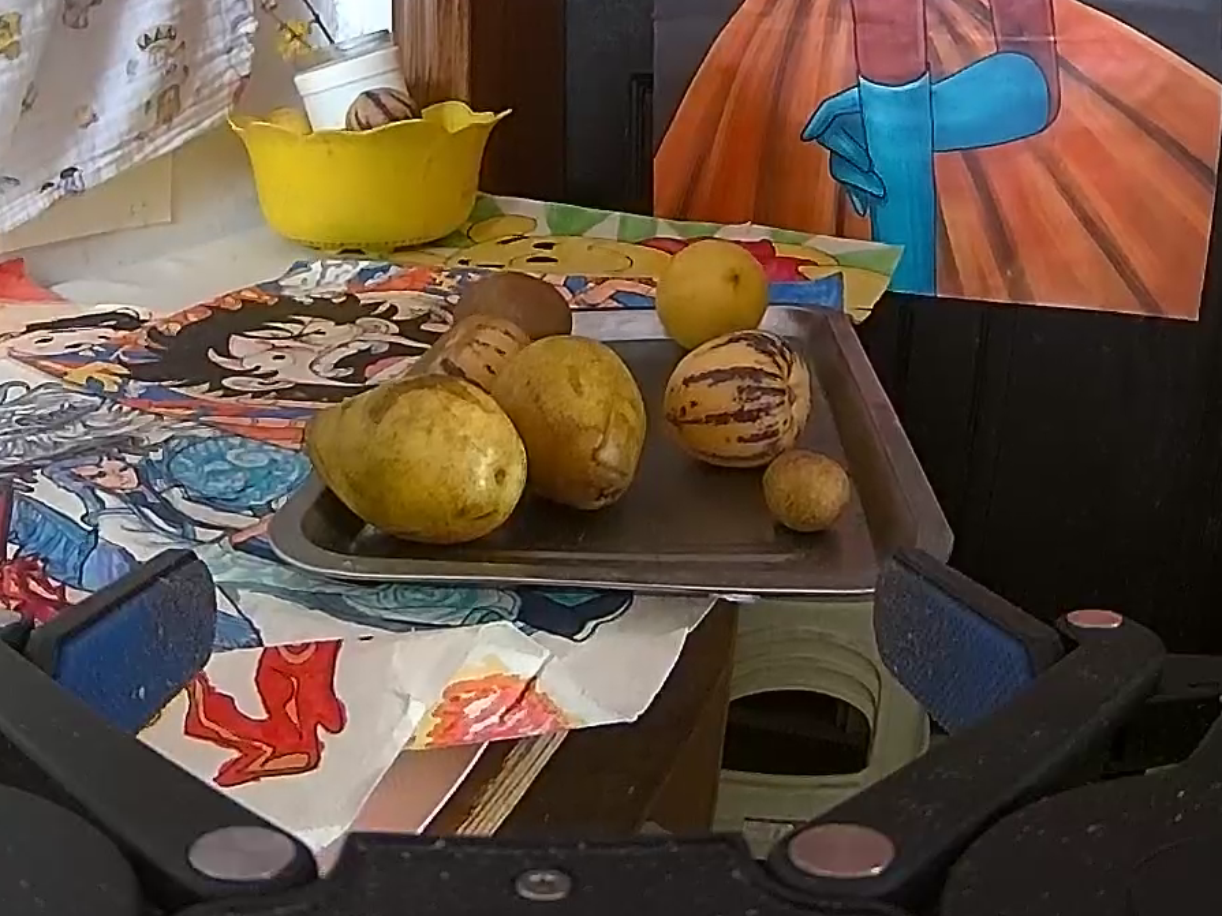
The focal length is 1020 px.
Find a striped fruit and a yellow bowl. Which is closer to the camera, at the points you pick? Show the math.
Striped fruit: at (740, 392), depth ≈ 34.2 cm
Yellow bowl: at (399, 182), depth ≈ 71.6 cm
Depths: 34.2 < 71.6
Answer: striped fruit
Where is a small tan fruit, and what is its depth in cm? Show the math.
Location: (808, 490)
Edge pixels: (765, 471), (843, 510)
Span in pixels = √((843 − 765)² + (510 − 471)²) = 87 px
Real span ≈ 2.7 cm
Distance = focal length × real span ÷ span in pixels = 1020 × 2.7 ÷ 87 = 31.7 cm
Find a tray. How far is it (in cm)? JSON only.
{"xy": [695, 527], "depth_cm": 32.0}
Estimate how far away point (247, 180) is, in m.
0.837
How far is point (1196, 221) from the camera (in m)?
0.865
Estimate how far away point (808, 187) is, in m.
1.008
